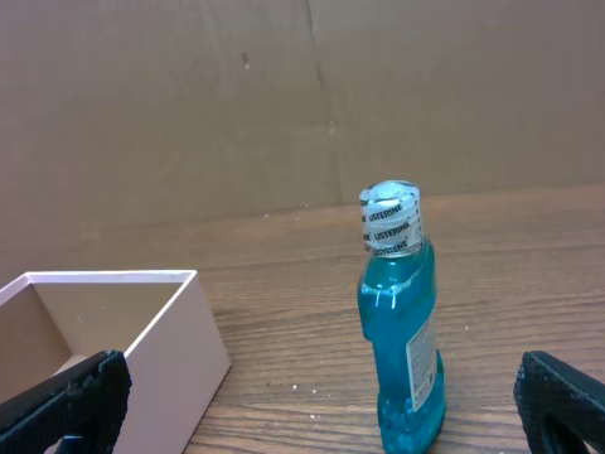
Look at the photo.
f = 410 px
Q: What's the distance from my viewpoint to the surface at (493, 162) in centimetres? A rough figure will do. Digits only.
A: 56
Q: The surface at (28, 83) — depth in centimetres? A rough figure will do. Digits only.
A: 64
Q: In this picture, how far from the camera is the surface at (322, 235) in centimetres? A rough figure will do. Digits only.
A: 56
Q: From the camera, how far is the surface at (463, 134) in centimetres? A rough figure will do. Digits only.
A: 55
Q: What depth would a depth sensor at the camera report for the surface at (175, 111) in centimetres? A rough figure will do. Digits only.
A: 62
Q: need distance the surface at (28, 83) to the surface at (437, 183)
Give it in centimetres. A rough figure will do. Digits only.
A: 64
